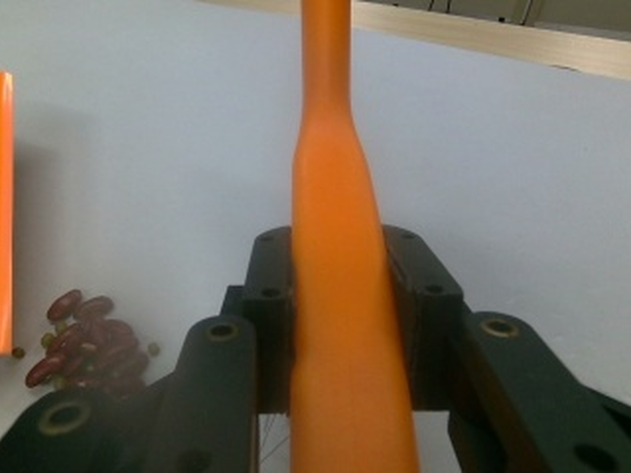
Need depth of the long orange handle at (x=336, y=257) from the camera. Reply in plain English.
9.2 centimetres, roughly.

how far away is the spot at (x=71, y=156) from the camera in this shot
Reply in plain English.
It's roughly 24.8 centimetres from the lens.

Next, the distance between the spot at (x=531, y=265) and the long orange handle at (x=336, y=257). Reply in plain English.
I get 13.2 centimetres.

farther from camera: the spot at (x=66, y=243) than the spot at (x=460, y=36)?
No

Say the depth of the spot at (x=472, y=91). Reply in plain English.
Maybe 27.7 centimetres.

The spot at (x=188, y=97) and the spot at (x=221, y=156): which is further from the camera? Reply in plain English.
It's the spot at (x=188, y=97).

